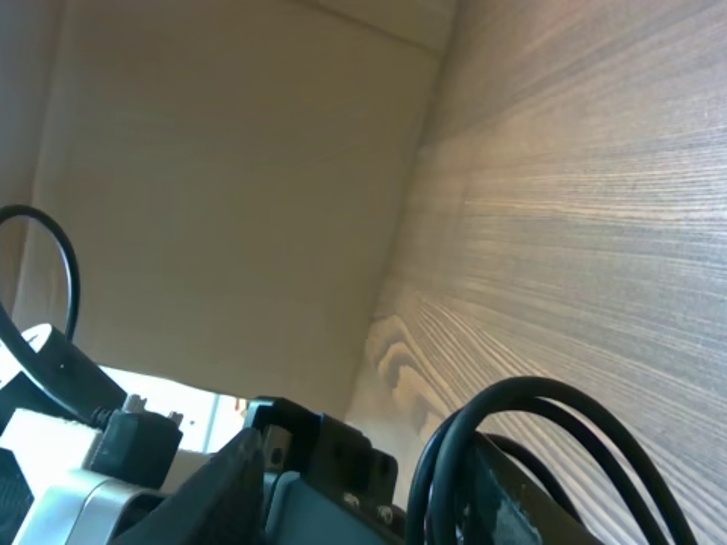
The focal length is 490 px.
Range to the spot at 547,221?
(A) 23.1 cm
(B) 42.4 cm
Answer: B
Order the spot at 202,226 and the spot at 724,364 by distance to the camera: which is closest?
(A) the spot at 724,364
(B) the spot at 202,226
Answer: A
Find the depth of the spot at 333,118.
(A) 133.6 cm
(B) 81.9 cm
Answer: B
Is the spot at 518,41 or the spot at 91,34 the nearer one?
(A) the spot at 91,34
(B) the spot at 518,41
Answer: B
